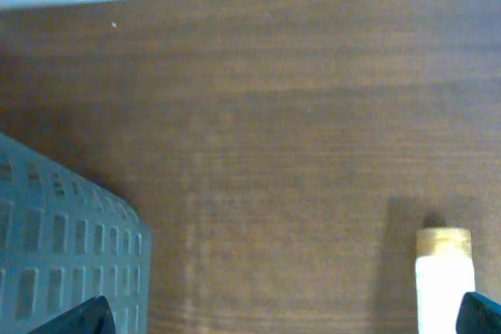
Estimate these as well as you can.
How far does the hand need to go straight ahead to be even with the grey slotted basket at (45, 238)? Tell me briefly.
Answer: It's 11.1 cm.
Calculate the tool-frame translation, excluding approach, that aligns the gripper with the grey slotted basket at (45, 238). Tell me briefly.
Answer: Go 15.2 cm left and 5.1 cm down.
